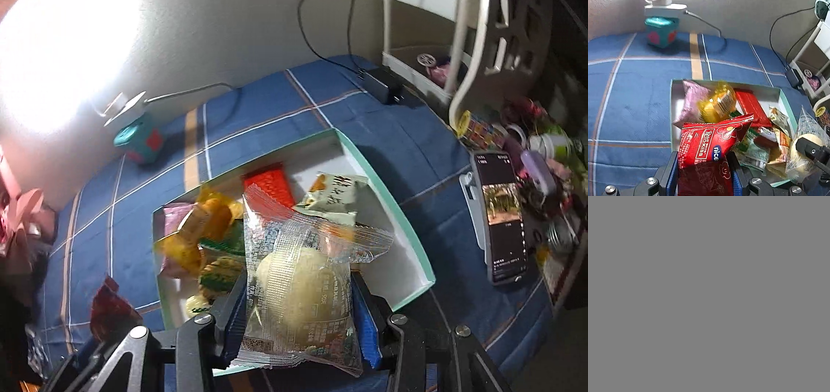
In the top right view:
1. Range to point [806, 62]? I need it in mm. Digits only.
618
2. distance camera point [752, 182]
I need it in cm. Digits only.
6.8
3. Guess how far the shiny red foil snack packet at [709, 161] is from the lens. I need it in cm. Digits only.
8.5
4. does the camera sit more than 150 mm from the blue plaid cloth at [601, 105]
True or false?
true
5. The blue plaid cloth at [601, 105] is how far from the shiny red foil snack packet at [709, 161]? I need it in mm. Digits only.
268
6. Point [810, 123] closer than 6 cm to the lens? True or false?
false
